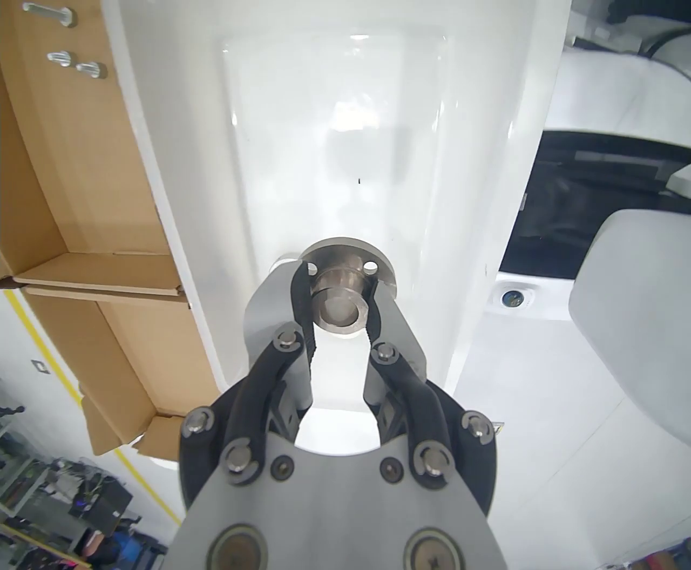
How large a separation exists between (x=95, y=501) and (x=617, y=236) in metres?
4.066

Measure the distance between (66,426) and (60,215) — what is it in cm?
297.9

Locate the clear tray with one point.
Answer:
[336,80]

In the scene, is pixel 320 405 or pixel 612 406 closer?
pixel 320 405

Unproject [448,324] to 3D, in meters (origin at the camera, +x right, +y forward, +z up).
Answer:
(0.122, 0.281, -0.038)

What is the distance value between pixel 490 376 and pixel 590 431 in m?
0.851

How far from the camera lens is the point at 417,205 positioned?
0.231m

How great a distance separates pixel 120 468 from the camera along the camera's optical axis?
2310mm

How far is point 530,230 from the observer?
623mm

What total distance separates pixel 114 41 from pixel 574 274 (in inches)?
32.63

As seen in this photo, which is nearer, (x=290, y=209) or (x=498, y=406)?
(x=290, y=209)

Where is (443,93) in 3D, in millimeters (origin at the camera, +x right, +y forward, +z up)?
(81, 188, 148)

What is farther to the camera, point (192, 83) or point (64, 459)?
point (64, 459)

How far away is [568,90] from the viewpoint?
0.427 meters

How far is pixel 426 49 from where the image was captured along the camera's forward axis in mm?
175

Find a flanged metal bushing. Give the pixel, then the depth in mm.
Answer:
[337,282], 120 mm

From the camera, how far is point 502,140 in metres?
0.199

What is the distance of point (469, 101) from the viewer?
0.619ft

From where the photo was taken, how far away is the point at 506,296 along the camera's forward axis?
617 mm
